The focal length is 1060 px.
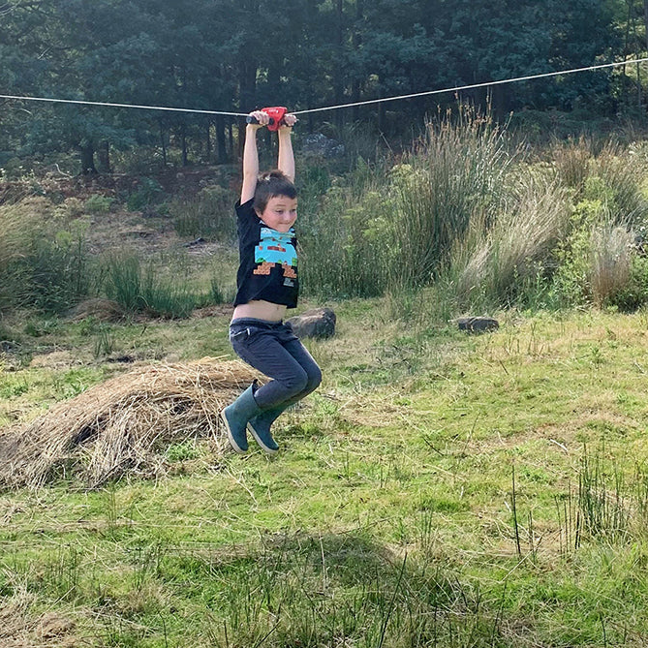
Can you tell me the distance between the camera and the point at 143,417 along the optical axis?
17.6 feet

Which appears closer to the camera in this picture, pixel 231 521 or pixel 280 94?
pixel 231 521

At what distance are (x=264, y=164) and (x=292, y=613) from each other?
16783mm

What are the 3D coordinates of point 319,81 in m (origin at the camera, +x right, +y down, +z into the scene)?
(-0.13, -6.13, 26.61)

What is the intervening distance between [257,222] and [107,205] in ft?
49.6

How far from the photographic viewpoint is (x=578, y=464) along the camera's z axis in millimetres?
4583

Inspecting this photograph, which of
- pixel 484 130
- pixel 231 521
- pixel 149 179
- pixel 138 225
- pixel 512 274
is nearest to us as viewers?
pixel 231 521

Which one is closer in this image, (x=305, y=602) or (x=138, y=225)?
(x=305, y=602)

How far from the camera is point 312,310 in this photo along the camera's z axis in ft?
28.0

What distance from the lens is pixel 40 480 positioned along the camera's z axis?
16.1 feet

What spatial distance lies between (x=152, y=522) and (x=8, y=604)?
2.68ft

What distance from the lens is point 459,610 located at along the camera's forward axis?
3.31 meters

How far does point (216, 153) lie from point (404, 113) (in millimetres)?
4712

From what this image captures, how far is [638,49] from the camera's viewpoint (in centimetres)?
2690

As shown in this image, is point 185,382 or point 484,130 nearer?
point 185,382

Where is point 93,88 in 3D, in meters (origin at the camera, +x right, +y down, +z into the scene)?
(-4.53, -4.66, 21.16)

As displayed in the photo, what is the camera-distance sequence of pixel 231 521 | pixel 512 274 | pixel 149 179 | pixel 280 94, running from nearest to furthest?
1. pixel 231 521
2. pixel 512 274
3. pixel 149 179
4. pixel 280 94

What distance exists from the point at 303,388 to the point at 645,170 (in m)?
7.04

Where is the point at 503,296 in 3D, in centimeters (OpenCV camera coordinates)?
(144, -22, 844)

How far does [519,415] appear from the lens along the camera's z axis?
546cm

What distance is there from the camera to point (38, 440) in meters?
5.22

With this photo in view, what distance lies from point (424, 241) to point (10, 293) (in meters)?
3.67

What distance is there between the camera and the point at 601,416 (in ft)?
17.3
